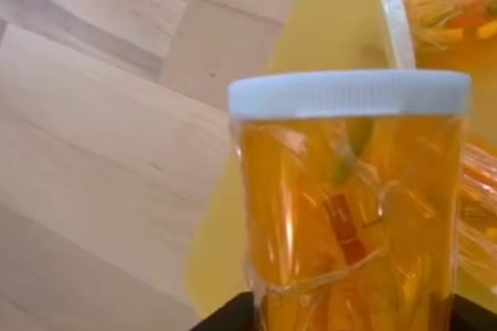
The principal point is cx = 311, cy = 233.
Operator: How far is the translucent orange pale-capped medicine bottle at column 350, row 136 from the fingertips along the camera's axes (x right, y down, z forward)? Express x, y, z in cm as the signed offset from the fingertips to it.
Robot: (-0.4, -3.5, -2.9)
